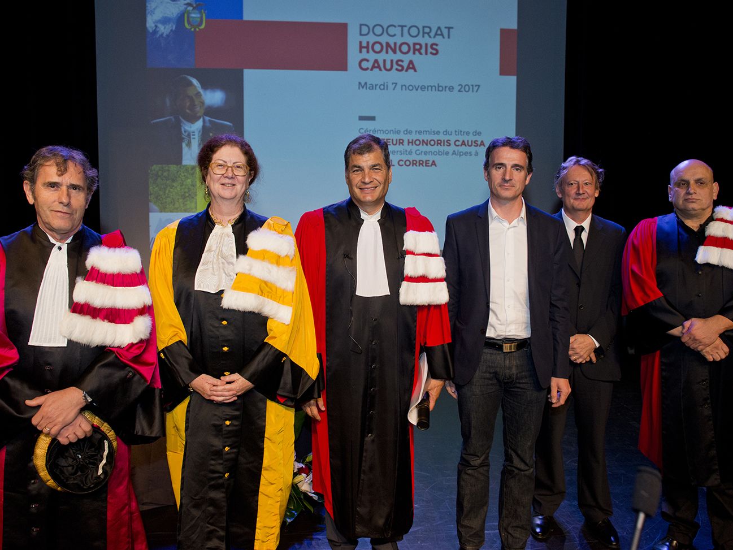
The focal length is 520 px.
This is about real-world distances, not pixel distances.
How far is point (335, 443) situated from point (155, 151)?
3699 millimetres

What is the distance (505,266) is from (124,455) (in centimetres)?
175

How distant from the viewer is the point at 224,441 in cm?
202

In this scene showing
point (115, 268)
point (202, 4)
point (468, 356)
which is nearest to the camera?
point (115, 268)

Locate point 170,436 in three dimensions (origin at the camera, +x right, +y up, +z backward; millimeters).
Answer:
(-776, -640, -2079)

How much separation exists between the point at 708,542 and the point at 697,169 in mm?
1858

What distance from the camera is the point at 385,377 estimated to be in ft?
7.38

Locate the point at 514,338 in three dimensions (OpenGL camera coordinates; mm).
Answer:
(677, -289, -2396)

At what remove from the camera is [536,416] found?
2.40 meters

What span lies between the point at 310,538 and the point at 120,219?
3.54m

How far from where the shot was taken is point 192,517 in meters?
2.01

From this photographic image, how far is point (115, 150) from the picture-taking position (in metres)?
4.90

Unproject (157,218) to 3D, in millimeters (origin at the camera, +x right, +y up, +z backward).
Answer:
(-1963, 532, -4943)

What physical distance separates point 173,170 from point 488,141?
9.75ft

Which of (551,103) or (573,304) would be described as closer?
(573,304)

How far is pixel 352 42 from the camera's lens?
484 cm

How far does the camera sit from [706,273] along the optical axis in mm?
2542

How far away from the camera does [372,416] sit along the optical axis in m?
2.25

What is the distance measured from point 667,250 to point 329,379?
1778 millimetres

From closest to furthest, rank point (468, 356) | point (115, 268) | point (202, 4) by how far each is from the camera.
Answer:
point (115, 268)
point (468, 356)
point (202, 4)

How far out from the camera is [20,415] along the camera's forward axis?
5.87 ft

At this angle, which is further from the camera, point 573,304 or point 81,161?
point 573,304

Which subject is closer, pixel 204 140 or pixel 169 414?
pixel 169 414
